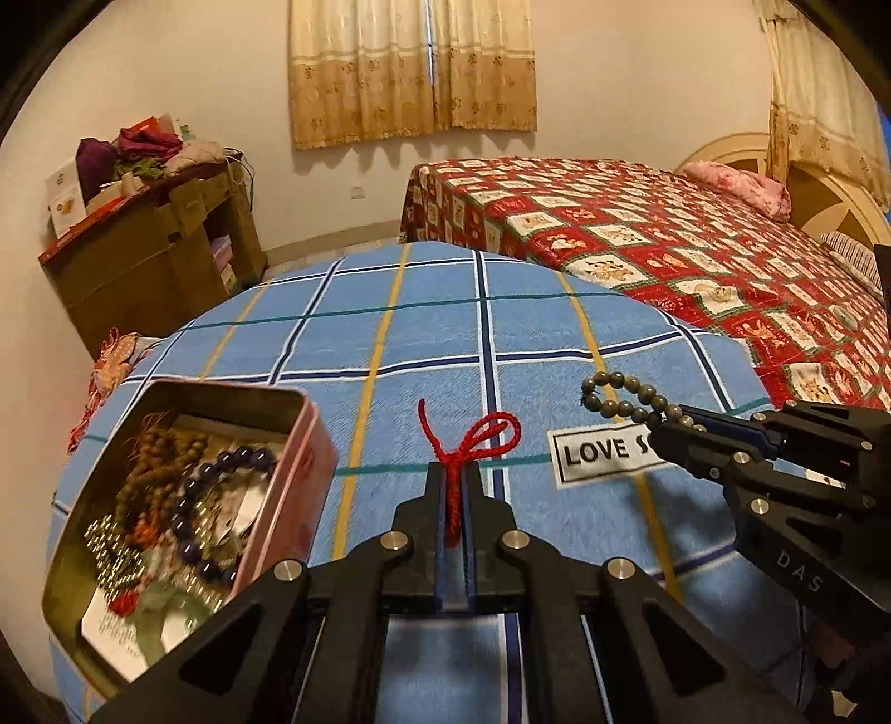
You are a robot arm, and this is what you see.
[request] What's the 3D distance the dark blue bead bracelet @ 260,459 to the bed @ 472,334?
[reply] about 16.9 centimeters
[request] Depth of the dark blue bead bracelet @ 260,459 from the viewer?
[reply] about 16.0 centimeters
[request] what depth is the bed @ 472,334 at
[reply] about 25.4 centimeters
